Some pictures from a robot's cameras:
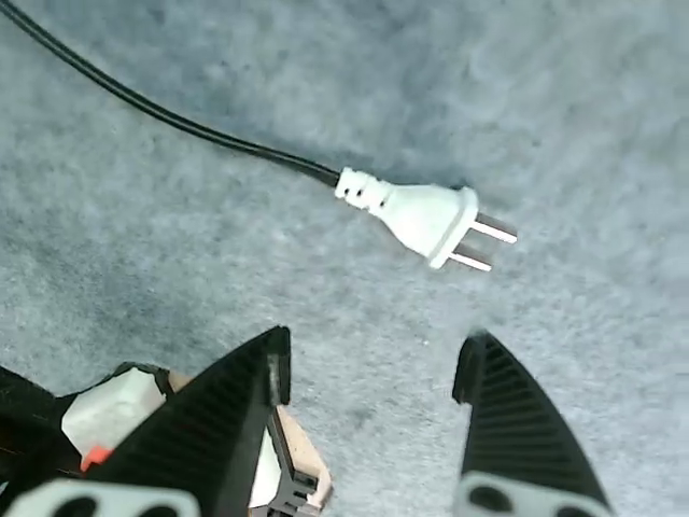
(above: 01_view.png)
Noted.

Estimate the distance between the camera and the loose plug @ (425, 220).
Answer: Its depth is about 14.0 cm.
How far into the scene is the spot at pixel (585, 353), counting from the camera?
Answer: Looks like 17.8 cm.
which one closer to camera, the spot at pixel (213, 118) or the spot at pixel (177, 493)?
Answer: The spot at pixel (177, 493), it seems.
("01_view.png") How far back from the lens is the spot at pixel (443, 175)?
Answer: Estimated at 14.4 cm.
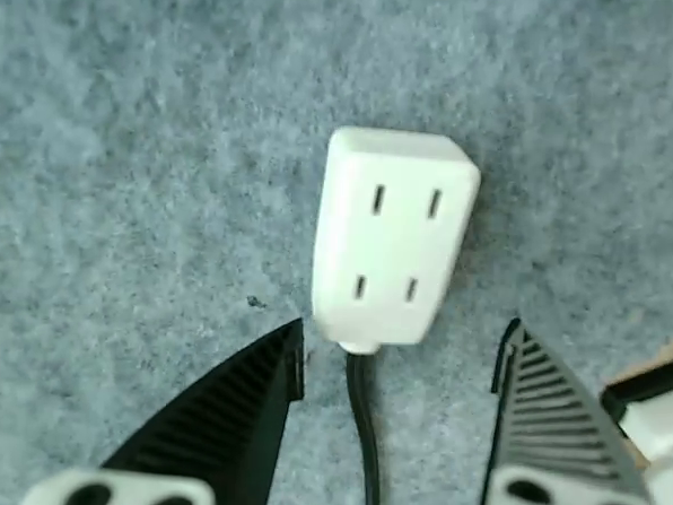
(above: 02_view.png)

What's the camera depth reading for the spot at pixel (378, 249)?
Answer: 11.3 cm.
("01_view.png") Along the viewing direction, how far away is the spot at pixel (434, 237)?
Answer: About 14.3 cm from the camera.
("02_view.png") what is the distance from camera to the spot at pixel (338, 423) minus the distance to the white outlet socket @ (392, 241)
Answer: 5.6 cm behind.
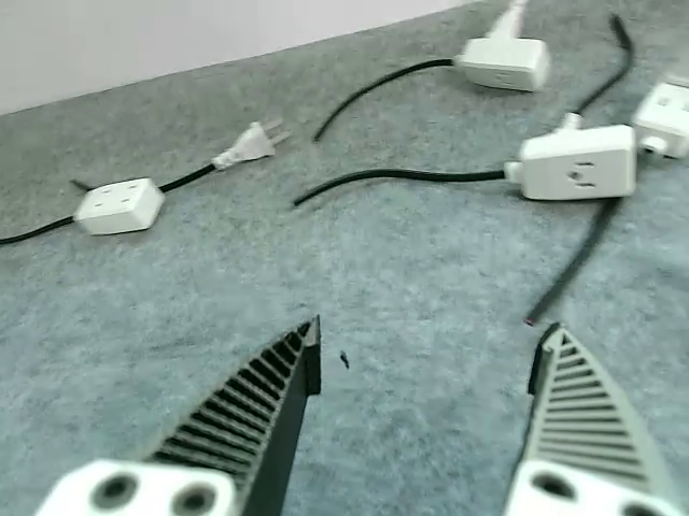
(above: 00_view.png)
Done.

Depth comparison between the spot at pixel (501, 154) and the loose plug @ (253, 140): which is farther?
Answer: The loose plug @ (253, 140) is farther.
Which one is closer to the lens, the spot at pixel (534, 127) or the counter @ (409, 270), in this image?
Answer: The nearer one is the counter @ (409, 270).
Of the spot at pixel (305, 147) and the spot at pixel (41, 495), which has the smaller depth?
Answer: The spot at pixel (41, 495), it seems.
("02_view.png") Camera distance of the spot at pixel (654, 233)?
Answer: The depth is 14.4 cm.
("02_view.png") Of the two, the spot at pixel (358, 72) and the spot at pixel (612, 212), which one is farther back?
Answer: It would be the spot at pixel (612, 212).
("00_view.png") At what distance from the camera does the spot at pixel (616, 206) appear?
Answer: 23.3 cm from the camera.
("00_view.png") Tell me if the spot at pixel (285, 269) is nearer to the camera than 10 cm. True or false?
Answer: False
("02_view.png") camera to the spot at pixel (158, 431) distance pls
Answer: Roughly 8.9 cm from the viewpoint.
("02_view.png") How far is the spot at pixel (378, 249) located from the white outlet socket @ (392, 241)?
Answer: Just about 0.3 cm.
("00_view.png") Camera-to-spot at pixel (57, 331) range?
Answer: Around 25.8 cm.
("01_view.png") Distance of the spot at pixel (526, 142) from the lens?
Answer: 13.5 cm.
